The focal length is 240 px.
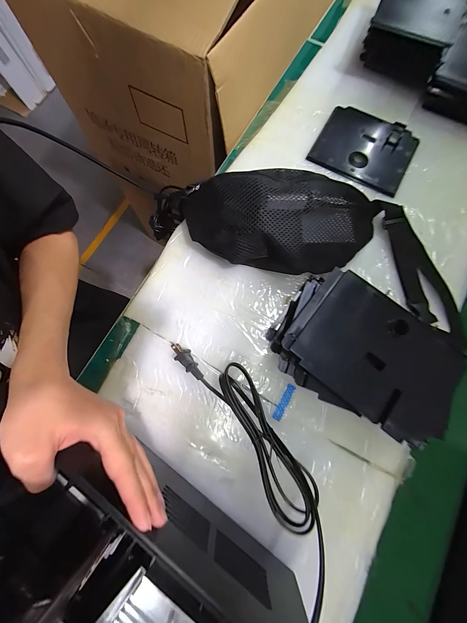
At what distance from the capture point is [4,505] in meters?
0.29

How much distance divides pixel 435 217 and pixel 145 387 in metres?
0.52

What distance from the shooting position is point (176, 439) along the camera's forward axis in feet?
1.02

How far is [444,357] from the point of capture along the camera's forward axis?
26.1 centimetres

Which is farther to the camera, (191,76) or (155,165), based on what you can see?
(155,165)

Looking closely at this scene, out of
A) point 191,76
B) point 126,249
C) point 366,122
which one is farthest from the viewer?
point 126,249

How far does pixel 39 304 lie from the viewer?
0.24 metres

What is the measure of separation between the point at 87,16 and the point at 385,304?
56.0cm

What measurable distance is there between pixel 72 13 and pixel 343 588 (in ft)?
2.73

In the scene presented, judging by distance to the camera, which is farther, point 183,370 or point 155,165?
point 155,165

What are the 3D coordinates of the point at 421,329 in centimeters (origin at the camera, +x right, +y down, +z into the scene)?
(20.8, 2.0, 26.4)

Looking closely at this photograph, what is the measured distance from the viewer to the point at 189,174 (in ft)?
1.71

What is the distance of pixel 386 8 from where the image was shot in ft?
1.27

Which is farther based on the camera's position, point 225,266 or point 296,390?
point 225,266

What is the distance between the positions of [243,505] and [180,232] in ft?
1.23

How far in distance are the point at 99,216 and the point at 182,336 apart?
1.21 meters

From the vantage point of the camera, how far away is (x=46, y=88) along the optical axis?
130.4 centimetres

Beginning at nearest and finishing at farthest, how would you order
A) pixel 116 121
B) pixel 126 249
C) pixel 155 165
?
pixel 116 121
pixel 155 165
pixel 126 249

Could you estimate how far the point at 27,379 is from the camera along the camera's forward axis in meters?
0.20

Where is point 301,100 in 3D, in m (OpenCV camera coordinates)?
(0.122, -0.378, 0.428)

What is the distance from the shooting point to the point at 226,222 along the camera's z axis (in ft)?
0.98

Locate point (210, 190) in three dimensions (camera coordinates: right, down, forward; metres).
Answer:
(-0.030, -0.156, 0.307)

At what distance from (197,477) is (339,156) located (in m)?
0.52
